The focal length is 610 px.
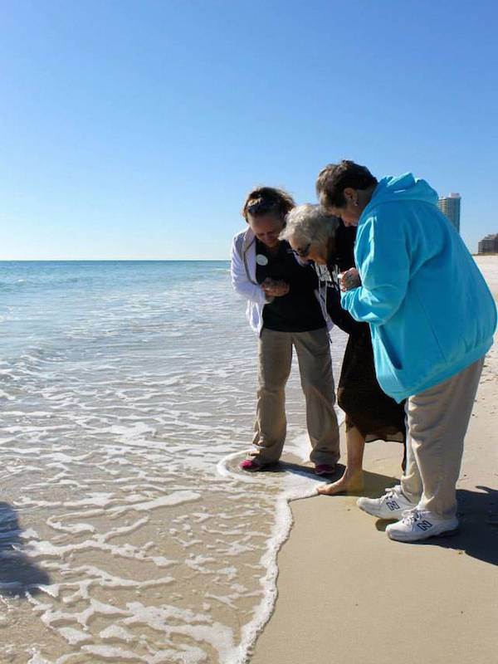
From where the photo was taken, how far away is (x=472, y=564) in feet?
8.88

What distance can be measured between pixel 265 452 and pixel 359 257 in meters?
1.97

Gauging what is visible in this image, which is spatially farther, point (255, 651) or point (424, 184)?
point (424, 184)

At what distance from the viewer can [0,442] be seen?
4906mm

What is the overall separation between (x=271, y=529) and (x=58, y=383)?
180 inches

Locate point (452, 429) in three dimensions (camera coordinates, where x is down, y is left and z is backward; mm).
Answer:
(449, -937, -2797)

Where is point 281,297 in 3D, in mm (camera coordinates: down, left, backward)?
(-228, -217, -4031)

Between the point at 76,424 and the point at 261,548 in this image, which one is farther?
the point at 76,424

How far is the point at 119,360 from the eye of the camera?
8.69m

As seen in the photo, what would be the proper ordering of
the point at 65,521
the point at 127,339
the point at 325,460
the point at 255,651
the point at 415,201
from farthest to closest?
the point at 127,339 → the point at 325,460 → the point at 65,521 → the point at 415,201 → the point at 255,651

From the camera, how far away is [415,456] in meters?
2.92

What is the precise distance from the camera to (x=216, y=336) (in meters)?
11.0

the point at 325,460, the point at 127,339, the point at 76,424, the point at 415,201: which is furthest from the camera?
the point at 127,339

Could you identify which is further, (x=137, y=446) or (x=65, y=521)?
(x=137, y=446)

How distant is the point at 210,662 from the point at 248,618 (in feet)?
0.90

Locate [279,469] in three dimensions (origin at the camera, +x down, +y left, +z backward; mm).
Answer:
(964, -213, -4270)

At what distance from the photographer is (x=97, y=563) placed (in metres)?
2.97

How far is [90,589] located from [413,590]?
1416 millimetres

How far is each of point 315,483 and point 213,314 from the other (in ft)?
38.1

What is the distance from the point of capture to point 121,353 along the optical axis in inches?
366

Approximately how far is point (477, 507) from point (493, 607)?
989mm

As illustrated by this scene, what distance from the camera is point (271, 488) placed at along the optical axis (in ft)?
12.8

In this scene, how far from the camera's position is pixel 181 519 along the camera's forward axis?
3463 millimetres
